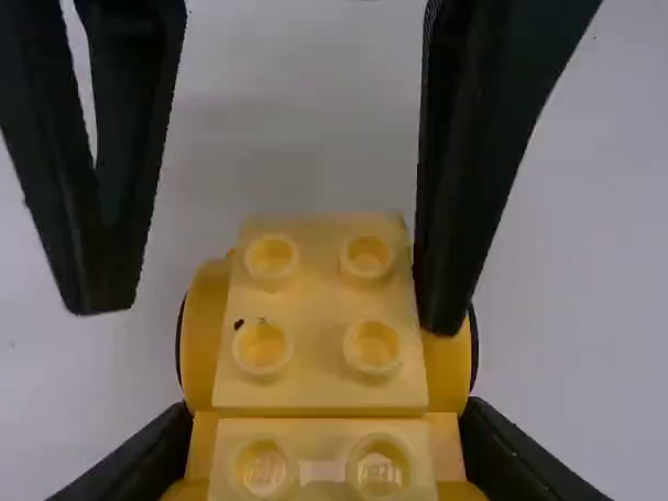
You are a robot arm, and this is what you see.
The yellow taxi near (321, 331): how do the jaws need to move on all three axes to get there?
left 0.1 centimetres, up 3.2 centimetres, back 1.1 centimetres
